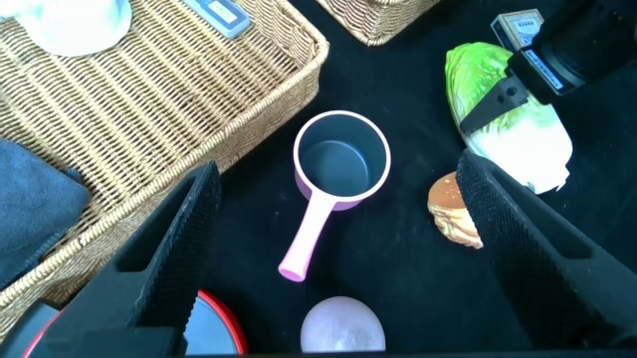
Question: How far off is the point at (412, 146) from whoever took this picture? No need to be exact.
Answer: around 35 centimetres

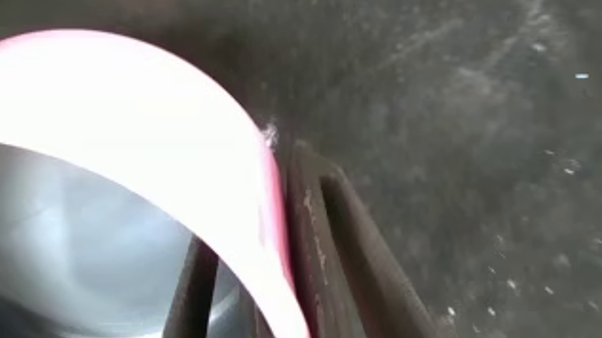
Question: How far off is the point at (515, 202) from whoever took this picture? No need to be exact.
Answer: around 16 centimetres

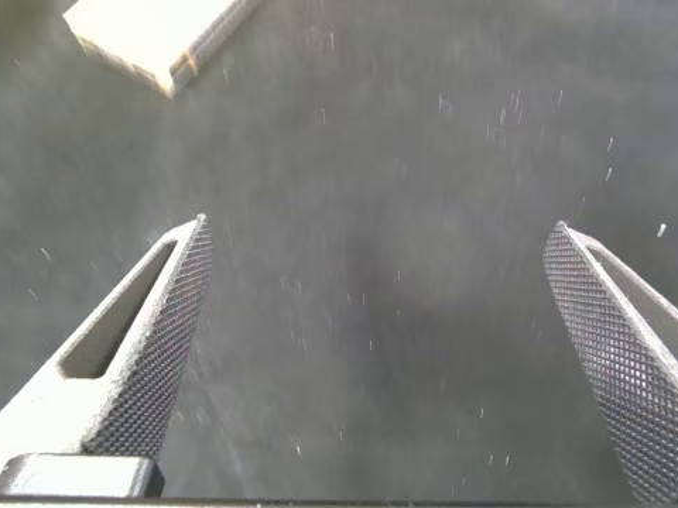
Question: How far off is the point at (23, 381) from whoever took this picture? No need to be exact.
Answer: around 19 centimetres

